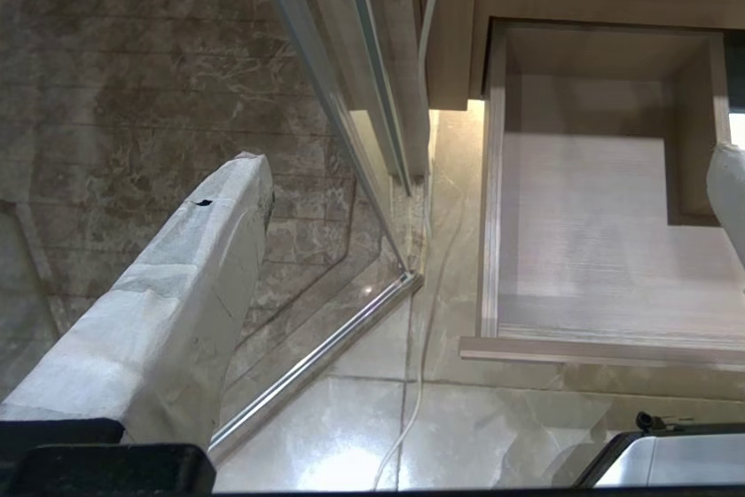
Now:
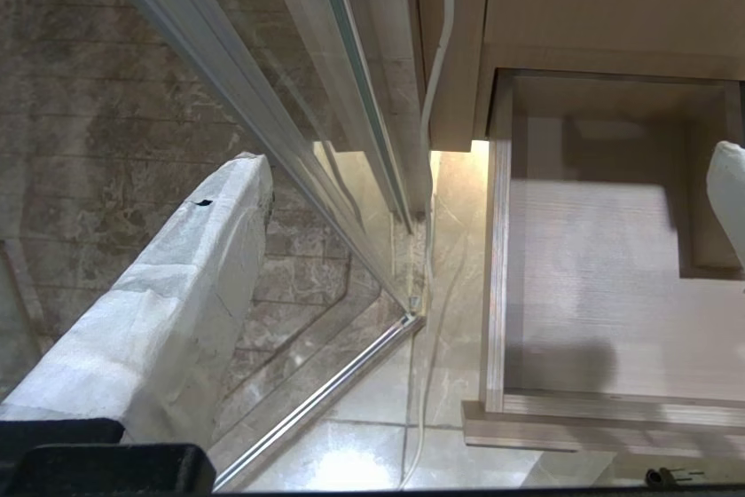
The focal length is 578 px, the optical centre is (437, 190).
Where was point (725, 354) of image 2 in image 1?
[713, 297]
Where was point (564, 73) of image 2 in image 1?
[555, 24]
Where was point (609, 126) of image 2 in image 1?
[600, 83]
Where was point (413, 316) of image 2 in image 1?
[412, 274]
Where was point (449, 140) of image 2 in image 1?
[446, 98]
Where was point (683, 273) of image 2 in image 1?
[671, 221]
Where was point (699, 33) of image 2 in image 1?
out of view
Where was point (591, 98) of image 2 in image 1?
[581, 51]
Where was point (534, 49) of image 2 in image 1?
out of view
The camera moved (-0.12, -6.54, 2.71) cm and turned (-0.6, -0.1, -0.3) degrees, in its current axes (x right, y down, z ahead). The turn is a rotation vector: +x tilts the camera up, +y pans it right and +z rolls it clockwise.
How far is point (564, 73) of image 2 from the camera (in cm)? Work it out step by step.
Match in image 1: (555, 24)
Lens distortion: small
Corrected for the turn = (555, 24) rotated by (0.6, 0.1, 0.3) degrees = (557, 18)
Shift in y = 18 - 73 = -55 px
Pixels from centre = 18 - 190 = -172 px
Depth = (focal length × move down - pixels from centre × move ahead) / shift = (578 × (-6.54) - (-172) × 2.71) / (-55) = (-3780.12 - (-466.12)) / (-55) = -3314 / (-55) = 60.3 cm
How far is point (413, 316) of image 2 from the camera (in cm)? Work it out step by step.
Match in image 1: (412, 274)
Lens distortion: small
Corrected for the turn = (412, 274) rotated by (0.6, 0.1, 0.3) degrees = (413, 268)
Shift in y = 268 - 316 = -48 px
Pixels from centre = 268 - 190 = 78 px
Depth = (focal length × move down - pixels from centre × move ahead) / shift = (578 × (-6.54) - 78 × 2.71) / (-48) = (-3780.12 - 211.38) / (-48) = -3991.5 / (-48) = 83.2 cm
